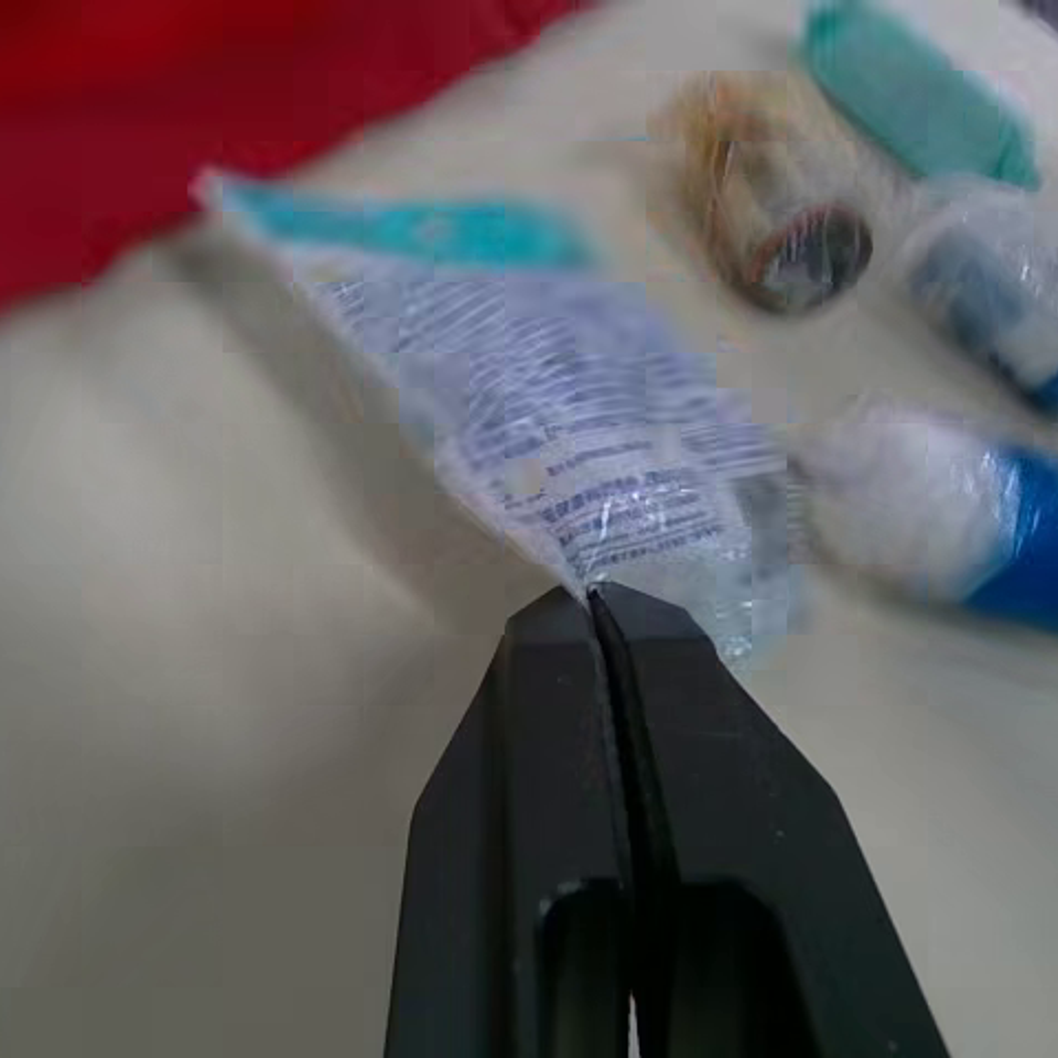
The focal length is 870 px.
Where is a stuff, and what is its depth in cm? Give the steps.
Position in the image: (968, 519)
Edge pixels: (980, 612), (1034, 451)
Size in pixels = √((1034 - 980)² + (612 - 451)²) = 170 px
Real size ≈ 3.3 cm
Distance = focal length · real size / size in pixels = 870 · 3.3 / 170 = 16.9 cm
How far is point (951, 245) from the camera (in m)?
0.226
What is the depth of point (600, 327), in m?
0.134
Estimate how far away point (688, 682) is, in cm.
7.1
